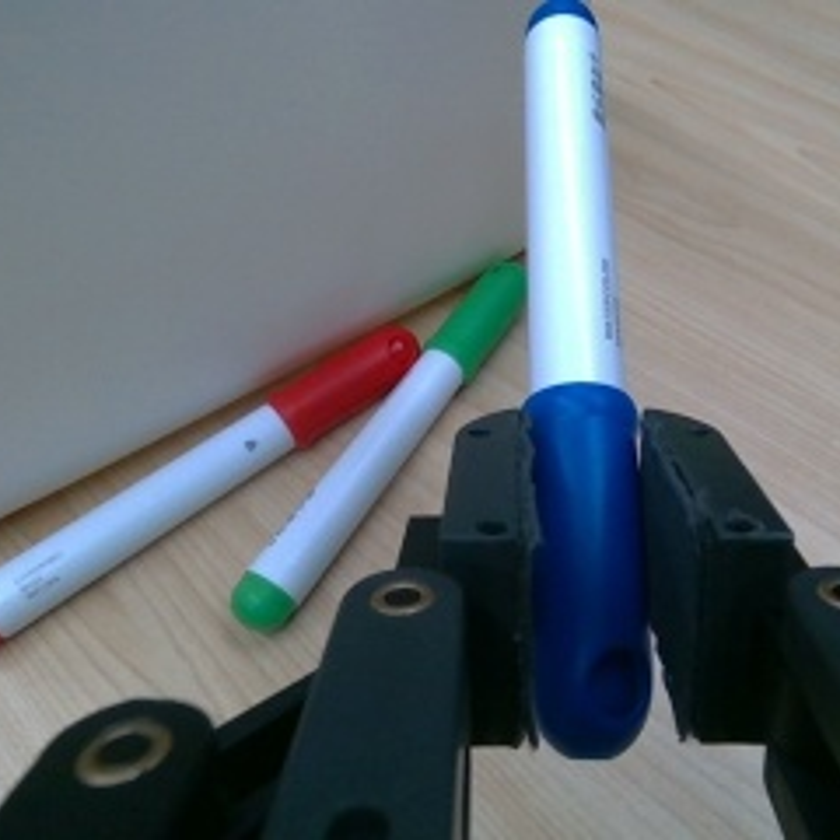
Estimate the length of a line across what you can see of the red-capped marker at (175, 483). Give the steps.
True span: about 1.4 cm
Edges: (164, 466), (194, 513)
Apparent span = sqrt((194 - 164)^2 + (513 - 466)^2) = 56 px
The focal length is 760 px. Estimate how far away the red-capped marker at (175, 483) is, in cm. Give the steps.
Distance from the camera = focal length * true span / apparent span = 760 * 1.4 / 56 = 19.0 cm
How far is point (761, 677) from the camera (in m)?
0.075
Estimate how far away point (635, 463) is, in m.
0.100
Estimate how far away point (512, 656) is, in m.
0.074
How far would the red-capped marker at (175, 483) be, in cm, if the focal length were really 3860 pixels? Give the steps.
Distance from the camera = focal length * true span / apparent span = 3860 * 1.4 / 56 = 96.5 cm
